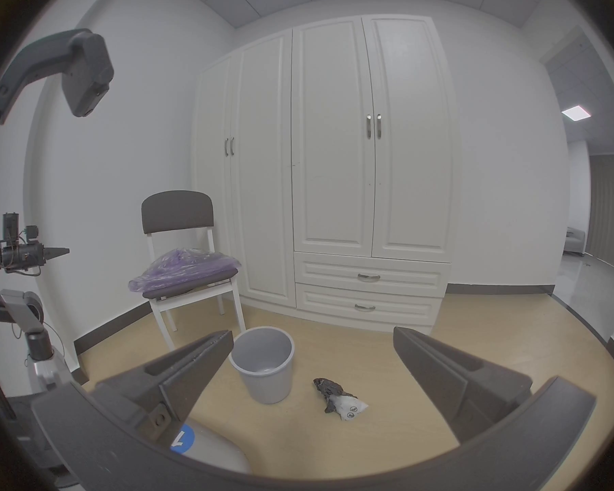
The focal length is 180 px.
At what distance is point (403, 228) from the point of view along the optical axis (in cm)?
72.9

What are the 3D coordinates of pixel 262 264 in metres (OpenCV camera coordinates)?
(-0.266, 0.116, 1.040)

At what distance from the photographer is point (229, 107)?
852 millimetres

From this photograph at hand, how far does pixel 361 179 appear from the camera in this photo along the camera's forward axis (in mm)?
741

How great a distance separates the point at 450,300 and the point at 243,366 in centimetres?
146.5

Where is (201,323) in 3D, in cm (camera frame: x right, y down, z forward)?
(-67.2, 49.7, 96.1)

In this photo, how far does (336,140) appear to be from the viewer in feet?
2.391

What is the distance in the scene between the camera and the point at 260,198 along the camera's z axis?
932 millimetres

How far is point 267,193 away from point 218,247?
549 millimetres

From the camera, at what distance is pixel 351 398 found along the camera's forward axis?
0.487 metres

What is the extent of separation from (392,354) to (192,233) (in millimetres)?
1630

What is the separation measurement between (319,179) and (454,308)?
1.279m

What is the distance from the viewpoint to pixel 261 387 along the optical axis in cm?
46.4

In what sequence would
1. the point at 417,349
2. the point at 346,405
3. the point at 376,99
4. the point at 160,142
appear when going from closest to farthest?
the point at 417,349 < the point at 346,405 < the point at 376,99 < the point at 160,142

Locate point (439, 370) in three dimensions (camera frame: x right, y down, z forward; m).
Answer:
(0.053, 0.051, 0.051)

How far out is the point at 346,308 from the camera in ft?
3.034

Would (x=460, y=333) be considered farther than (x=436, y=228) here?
Yes

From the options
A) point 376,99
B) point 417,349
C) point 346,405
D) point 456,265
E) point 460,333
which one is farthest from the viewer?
point 456,265

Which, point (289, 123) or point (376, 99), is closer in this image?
point (376, 99)

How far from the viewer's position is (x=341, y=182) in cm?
77.3

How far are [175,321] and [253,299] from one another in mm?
559

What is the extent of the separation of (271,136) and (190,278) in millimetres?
772

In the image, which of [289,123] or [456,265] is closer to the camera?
[289,123]
